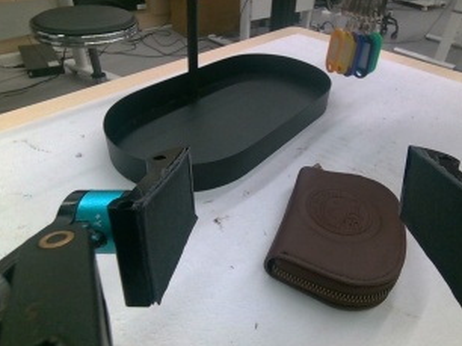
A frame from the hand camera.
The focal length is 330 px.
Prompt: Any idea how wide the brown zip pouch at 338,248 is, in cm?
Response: 8.3 cm

